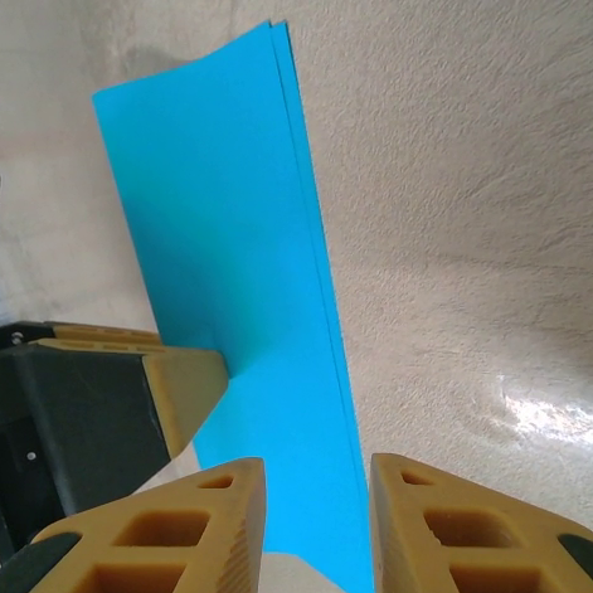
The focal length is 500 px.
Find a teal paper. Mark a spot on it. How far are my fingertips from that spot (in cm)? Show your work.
Where the fingertips would meet: at (319, 477), depth ≈ 9.4 cm
Teal paper: at (205, 137), depth ≈ 15.8 cm
Ahead = object depth − fingertip depth = 15.8 − 9.4 = 6.4 cm
Right of the fingertips ≈ -3.6 cm
Down from the fingertips ≈ -8.5 cm
Distance = √(ahead² + right² + down²) = √(6.4² + (-3.6)² + (-8.5)²) = 11.2 cm
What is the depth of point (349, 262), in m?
0.131
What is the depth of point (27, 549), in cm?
6.1
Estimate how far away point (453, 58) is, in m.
0.093
